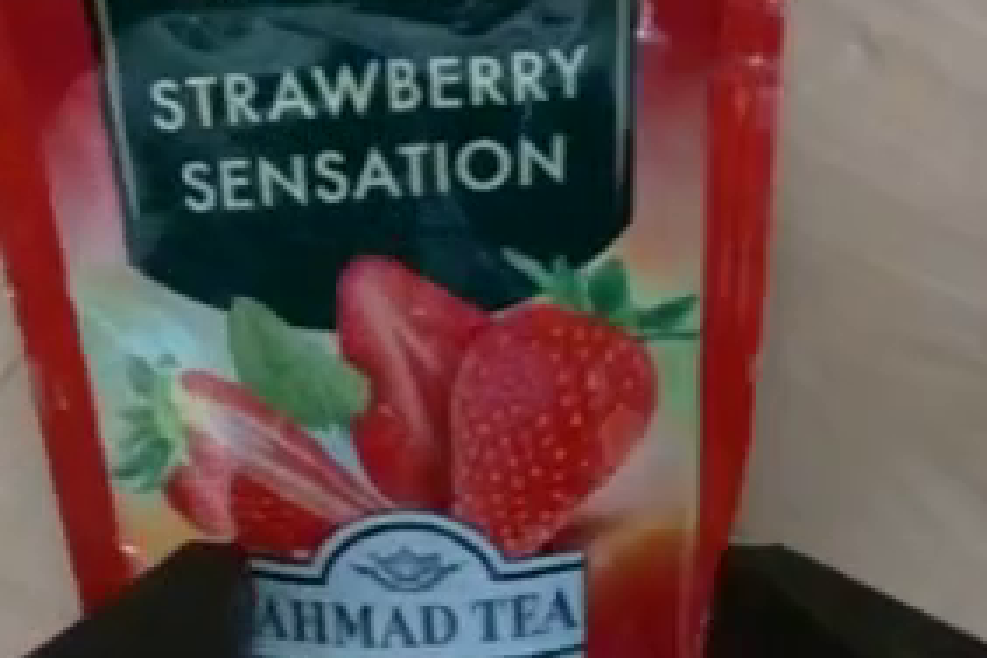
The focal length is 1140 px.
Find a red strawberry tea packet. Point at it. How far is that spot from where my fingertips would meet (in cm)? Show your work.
Where the fingertips would meet: at (479, 562), depth ≈ 10.9 cm
Red strawberry tea packet: at (376, 162), depth ≈ 8.1 cm
Forward = object depth - fingertip depth = 8.1 - 10.9 = -2.8 cm
Right of the fingertips ≈ -1.0 cm
Down from the fingertips ≈ -3.3 cm
Straight-line distance = sqrt(forward^2 + right^2 + down^2) = sqrt((-2.8)^2 + (-1.0)^2 + (-3.3)^2) = 4.4 cm
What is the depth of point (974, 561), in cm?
10.7
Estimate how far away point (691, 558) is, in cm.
9.2
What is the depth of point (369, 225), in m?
0.08
